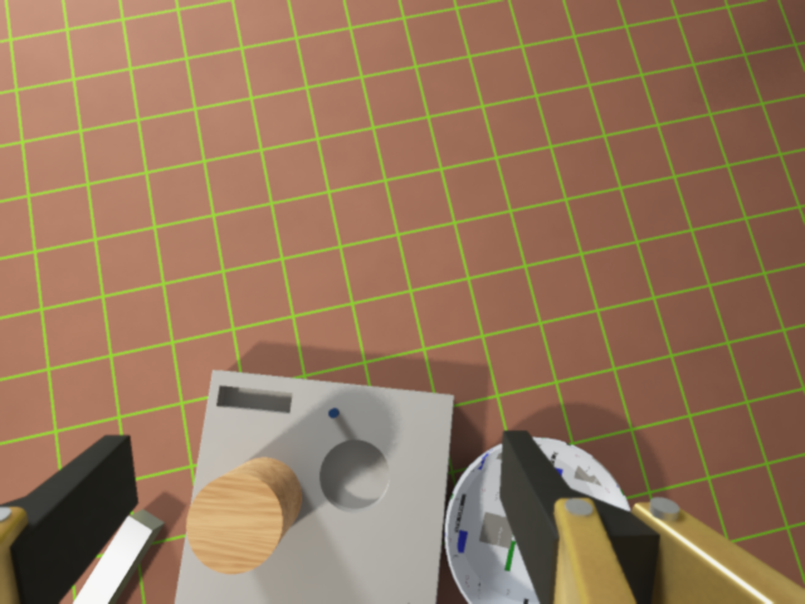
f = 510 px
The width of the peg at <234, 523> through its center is 1.8 in.
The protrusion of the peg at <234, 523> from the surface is 2.1 in.
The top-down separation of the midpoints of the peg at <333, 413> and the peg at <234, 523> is 2.6 in.
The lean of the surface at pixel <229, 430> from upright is 90°.
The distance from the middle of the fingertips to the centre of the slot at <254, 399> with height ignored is 2.7 in.
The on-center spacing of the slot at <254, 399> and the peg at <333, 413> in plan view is 2.0 in.
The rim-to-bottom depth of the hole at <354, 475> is 0.4 in.
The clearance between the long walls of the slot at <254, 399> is 0.5 in.
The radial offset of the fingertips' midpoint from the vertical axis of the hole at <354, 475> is 1.4 in.
